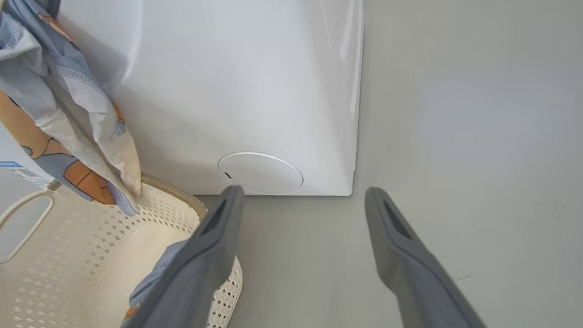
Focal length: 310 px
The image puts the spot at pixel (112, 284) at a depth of 473 millimetres.
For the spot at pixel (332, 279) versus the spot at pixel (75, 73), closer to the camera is the spot at pixel (75, 73).
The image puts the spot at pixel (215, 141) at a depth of 336 millimetres.
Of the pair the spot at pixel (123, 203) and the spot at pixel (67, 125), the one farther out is the spot at pixel (123, 203).
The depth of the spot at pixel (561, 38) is 450 millimetres.
